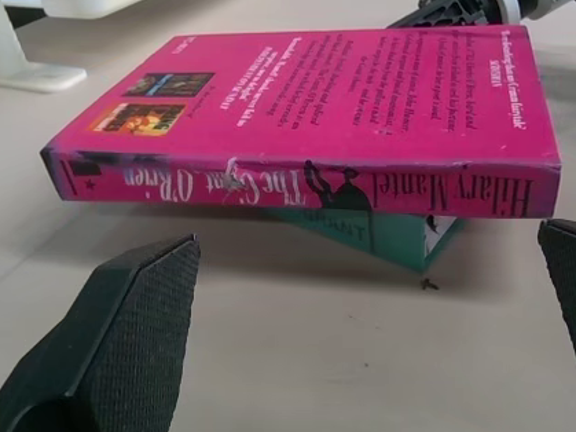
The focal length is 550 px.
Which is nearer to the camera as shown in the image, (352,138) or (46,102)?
(352,138)

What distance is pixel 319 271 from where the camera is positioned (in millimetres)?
237

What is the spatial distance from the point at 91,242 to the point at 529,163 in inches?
8.17

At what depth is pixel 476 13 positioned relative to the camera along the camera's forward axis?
347 millimetres

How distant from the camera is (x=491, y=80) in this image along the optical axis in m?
0.26

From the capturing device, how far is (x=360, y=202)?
21.8 cm

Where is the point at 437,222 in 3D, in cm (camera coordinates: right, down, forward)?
(6.3, 0.3, 22.4)

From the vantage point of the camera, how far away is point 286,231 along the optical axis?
263mm

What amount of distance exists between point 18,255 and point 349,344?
0.18m

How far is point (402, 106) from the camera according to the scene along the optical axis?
0.24 m

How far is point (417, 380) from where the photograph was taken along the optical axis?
185mm

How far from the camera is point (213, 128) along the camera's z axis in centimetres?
25.2

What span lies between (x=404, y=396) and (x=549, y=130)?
0.393ft

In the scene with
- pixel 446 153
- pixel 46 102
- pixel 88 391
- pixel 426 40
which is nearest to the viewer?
pixel 88 391

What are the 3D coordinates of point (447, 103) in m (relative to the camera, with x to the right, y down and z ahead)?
(0.072, -0.051, 0.242)

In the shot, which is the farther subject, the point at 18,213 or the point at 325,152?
the point at 18,213

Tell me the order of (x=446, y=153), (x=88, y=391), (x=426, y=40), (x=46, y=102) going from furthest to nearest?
(x=46, y=102)
(x=426, y=40)
(x=446, y=153)
(x=88, y=391)

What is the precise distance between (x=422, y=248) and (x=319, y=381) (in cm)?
7.0

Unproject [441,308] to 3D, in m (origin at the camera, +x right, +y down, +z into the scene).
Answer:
(0.060, 0.036, 0.208)

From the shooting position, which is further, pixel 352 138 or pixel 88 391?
pixel 352 138

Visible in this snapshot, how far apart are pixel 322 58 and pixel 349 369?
0.18 m

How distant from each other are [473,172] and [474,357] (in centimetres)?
6.7

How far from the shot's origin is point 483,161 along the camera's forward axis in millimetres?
199
